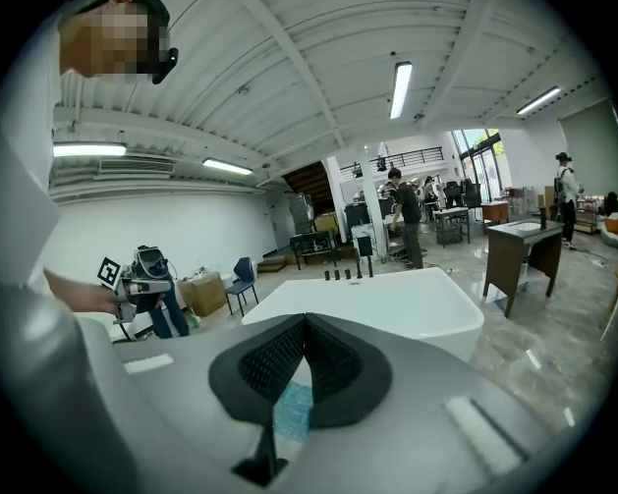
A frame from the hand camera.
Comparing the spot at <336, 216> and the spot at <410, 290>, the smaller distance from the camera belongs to the spot at <410, 290>.
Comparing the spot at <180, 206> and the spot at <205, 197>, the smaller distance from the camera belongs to the spot at <180, 206>.
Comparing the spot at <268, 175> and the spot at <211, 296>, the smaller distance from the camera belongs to the spot at <211, 296>.
